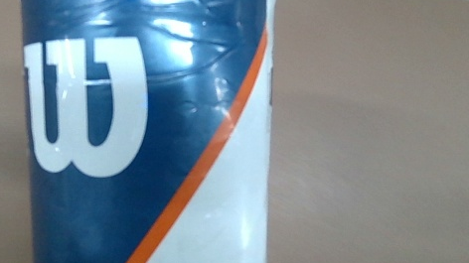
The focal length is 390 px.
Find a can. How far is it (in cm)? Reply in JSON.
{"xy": [148, 25], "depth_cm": 8.5}
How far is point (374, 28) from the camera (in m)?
0.292
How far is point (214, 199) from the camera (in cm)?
9.0
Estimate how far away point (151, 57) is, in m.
0.085
